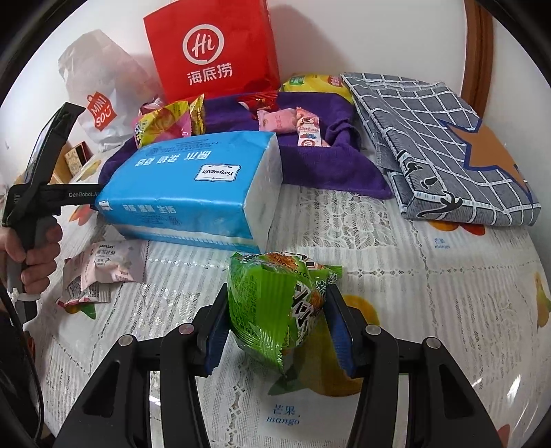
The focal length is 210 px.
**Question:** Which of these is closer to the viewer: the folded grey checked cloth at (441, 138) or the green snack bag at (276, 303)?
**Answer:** green snack bag

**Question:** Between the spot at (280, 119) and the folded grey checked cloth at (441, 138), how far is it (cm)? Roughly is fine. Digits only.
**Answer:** 23

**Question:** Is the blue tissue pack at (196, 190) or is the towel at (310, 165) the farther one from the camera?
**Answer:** towel

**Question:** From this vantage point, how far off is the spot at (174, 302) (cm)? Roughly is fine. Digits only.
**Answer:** 13

